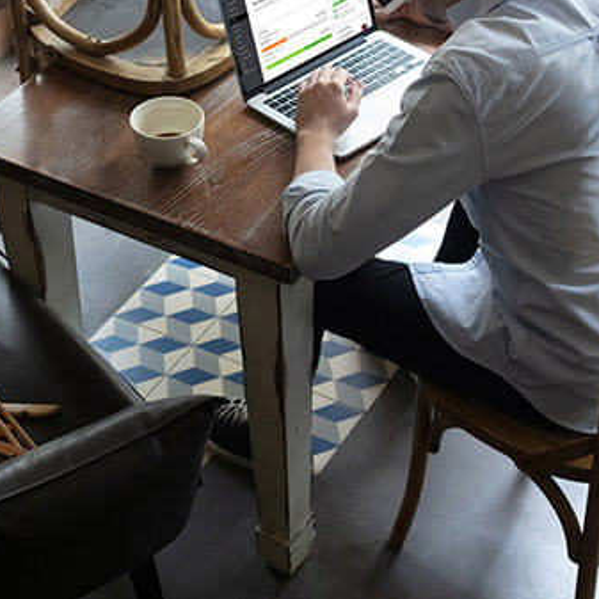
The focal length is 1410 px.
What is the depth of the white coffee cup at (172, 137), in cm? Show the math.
Endpoints: (128, 124), (205, 124)
Physical size ≈ 12.2 cm
Size in pixels = 205 - 128 = 77 px
Distance from the camera = focal length × physical size / size in pixels = 1410 × 12.2 / 77 = 223.4 cm
